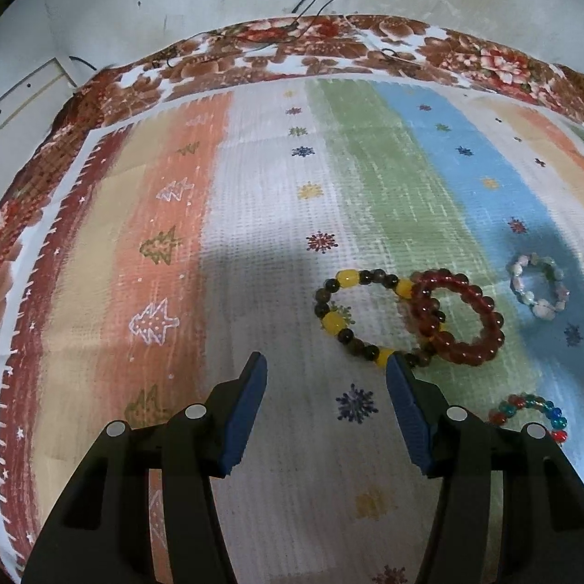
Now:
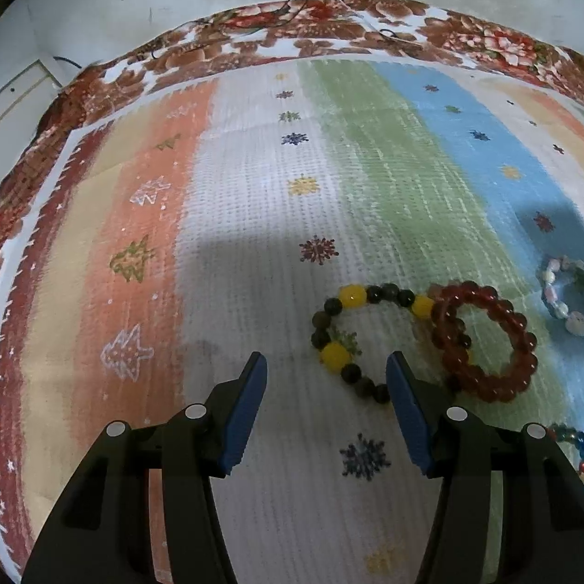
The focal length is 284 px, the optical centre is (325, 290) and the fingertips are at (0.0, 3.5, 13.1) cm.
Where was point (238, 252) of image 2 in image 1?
[255, 242]
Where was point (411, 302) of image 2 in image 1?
[396, 284]
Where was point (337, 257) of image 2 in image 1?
[336, 248]
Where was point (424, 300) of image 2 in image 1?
[406, 283]
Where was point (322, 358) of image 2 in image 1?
[323, 325]
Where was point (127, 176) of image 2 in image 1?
[151, 176]
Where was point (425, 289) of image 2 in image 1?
[407, 275]
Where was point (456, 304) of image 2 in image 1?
[432, 286]
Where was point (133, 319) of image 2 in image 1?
[161, 294]
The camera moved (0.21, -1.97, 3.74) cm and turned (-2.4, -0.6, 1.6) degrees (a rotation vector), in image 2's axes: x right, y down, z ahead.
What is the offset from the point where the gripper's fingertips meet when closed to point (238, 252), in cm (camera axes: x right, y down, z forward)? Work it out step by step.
Same point in image 1: (255, 242)
Lens distortion: small
Without the rotation = (255, 242) rotated by (2.4, 0.6, -1.6) degrees = (256, 232)
Shift in y = 232 - 252 = -20 px
Pixels from centre = 232 - 290 = -58 px
Depth = (focal length * move down - pixels from centre * move ahead) / shift = (284 * (-1.97) - (-58) * 3.74) / (-20) = (-559.48 - (-216.92)) / (-20) = -342.56 / (-20) = 17.1 cm
Right of the camera ≈ -5.4 cm
Down from the camera ≈ -2.3 cm
From the fingertips = (right, down, depth) - fingertips = (-5.4, -2.3, 17.1) - (0.0, 3.5, 13.1) = (-5.4, -5.8, 4.0) cm
Between the fingers? no
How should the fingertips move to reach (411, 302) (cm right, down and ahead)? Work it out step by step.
Same point in image 1: (396, 284)
Lens distortion: small
Without the rotation = (396, 284) rotated by (2.4, 0.6, -1.6) degrees = (399, 270)
Shift in y = 270 - 302 = -32 px
Pixels from centre = 270 - 290 = -20 px
Depth = (focal length * move down - pixels from centre * move ahead) / shift = (284 * (-1.97) - (-20) * 3.74) / (-32) = (-559.48 - (-74.8)) / (-32) = -484.68 / (-32) = 15.1 cm
Right of the camera = (x - centre x) * depth / focal length = (411 - 325) * 15.1 / 284 = 4.6 cm
Down from the camera = (y - centre y) * depth / focal length = (302 - 290) * 15.1 / 284 = 0.6 cm
From the fingertips = (right, down, depth) - fingertips = (4.6, 0.6, 15.1) - (0.0, 3.5, 13.1) = (4.6, -2.9, 2.0) cm
Between the fingers? no
